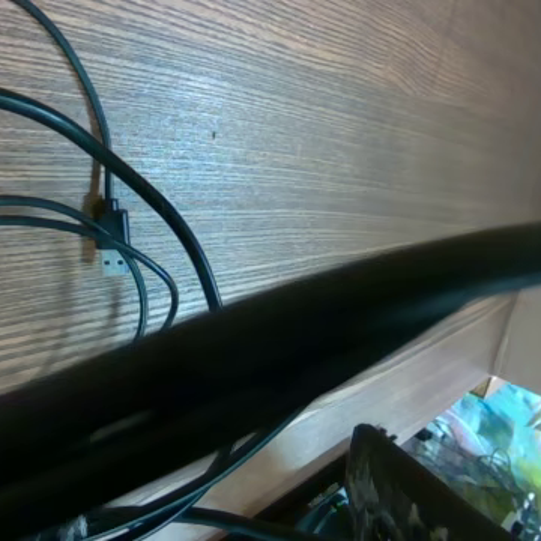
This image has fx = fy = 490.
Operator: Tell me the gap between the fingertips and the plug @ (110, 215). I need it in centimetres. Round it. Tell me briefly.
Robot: Distance from the fingertips to the plug @ (110, 215): 14 cm.
